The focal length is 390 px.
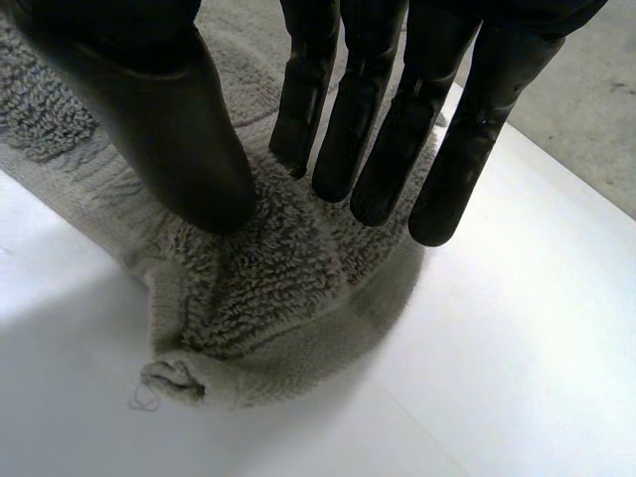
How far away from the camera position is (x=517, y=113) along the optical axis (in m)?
0.551

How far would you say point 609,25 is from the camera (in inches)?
18.47

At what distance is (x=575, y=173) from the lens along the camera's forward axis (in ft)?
1.766

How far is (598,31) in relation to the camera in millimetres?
476

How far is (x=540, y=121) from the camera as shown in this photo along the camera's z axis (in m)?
0.540

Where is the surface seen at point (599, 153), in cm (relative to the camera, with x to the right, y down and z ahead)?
(38.0, -10.9, 51.7)

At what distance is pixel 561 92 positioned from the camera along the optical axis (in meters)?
0.516

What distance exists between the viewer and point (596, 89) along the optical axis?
1.626 feet

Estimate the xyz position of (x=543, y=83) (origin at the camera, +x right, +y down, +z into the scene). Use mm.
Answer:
(308, -204, 523)

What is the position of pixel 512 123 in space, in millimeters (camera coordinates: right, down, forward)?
(284, -160, 558)

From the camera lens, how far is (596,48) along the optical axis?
48.1 centimetres

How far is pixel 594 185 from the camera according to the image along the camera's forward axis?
1.743 ft
